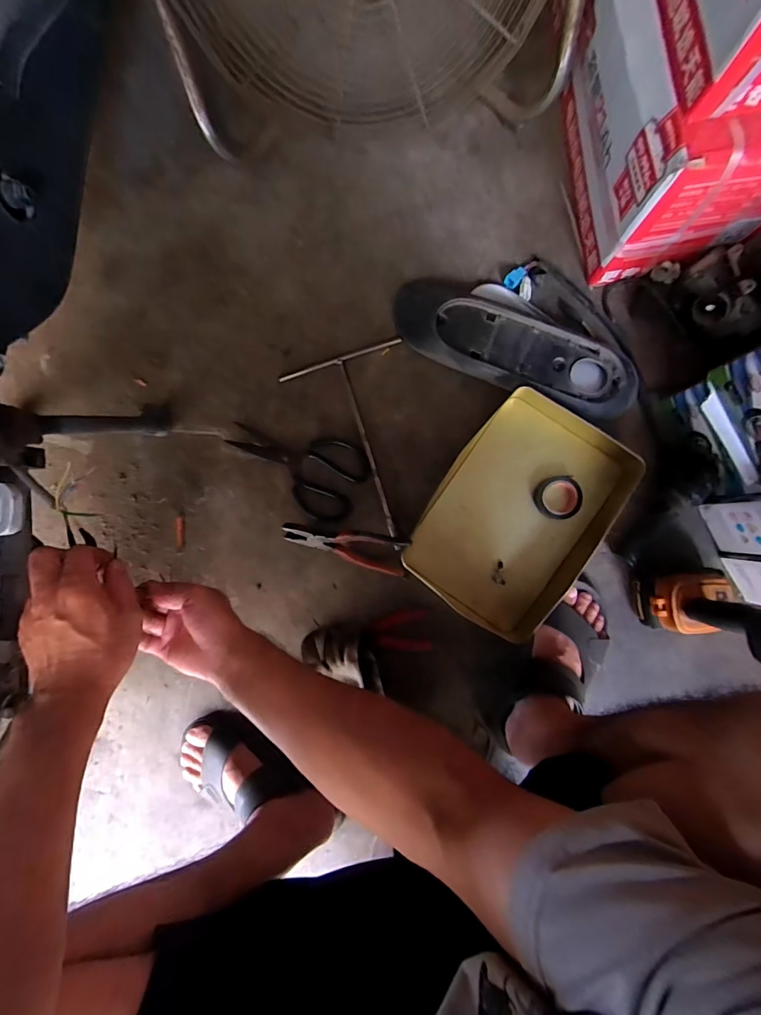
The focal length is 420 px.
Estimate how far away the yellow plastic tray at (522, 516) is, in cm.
59.2
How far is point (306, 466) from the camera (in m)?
0.626
